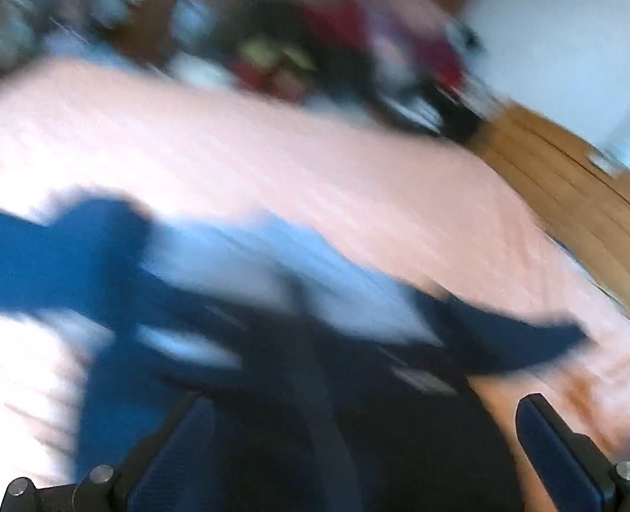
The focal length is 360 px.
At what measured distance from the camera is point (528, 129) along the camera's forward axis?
145.0cm

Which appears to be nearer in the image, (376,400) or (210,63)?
(376,400)

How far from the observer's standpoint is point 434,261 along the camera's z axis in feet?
2.60

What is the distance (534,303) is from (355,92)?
1256mm

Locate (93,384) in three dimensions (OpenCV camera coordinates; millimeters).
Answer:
(-232, 121, 299)

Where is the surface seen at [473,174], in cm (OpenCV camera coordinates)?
(61.6, -33.5, 130.0)

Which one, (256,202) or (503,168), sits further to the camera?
(503,168)

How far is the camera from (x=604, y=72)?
41.91 inches

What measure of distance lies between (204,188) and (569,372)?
2.831 feet

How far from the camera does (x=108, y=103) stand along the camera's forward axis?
2.796 ft

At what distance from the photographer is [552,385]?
1.859 feet

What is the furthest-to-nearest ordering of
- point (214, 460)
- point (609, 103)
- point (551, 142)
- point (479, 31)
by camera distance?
point (479, 31) > point (551, 142) > point (609, 103) > point (214, 460)

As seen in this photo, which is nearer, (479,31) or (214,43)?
(214,43)

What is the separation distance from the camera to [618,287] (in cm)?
90.1

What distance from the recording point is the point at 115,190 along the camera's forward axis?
561 millimetres

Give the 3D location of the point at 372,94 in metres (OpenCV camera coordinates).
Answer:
(0.255, -0.786, 1.602)

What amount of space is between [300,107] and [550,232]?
1.33 meters

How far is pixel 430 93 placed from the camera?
161.7 cm

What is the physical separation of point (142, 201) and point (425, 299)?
0.54 meters

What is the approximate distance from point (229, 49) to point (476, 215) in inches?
53.06

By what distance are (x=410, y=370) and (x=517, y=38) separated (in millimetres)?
2119

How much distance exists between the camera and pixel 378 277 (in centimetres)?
65.0

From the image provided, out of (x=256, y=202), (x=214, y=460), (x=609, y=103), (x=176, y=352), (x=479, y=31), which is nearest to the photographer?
(x=214, y=460)
